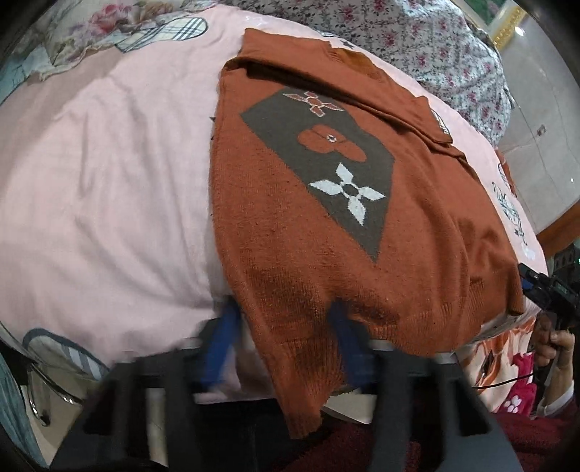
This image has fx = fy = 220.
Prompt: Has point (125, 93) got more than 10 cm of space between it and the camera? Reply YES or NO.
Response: YES

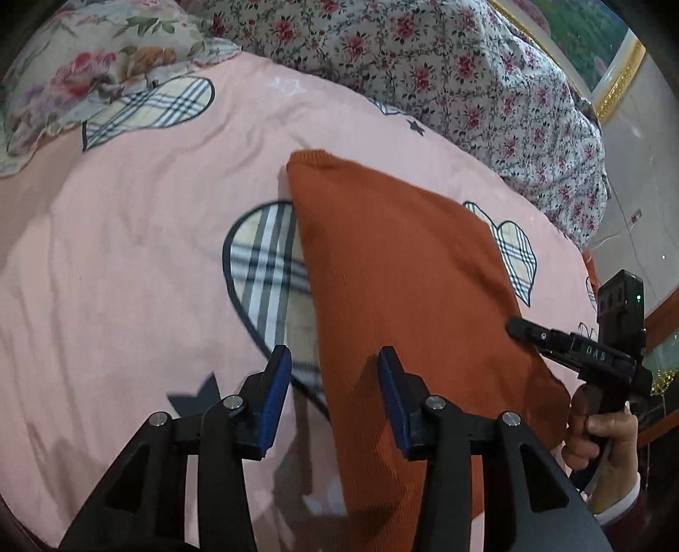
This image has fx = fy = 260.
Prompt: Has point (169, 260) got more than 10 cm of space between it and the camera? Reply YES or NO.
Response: YES

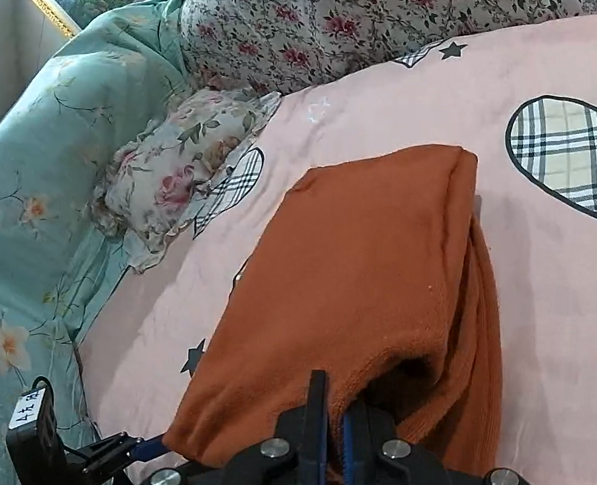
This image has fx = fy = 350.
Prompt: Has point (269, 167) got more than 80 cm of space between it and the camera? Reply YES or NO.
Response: NO

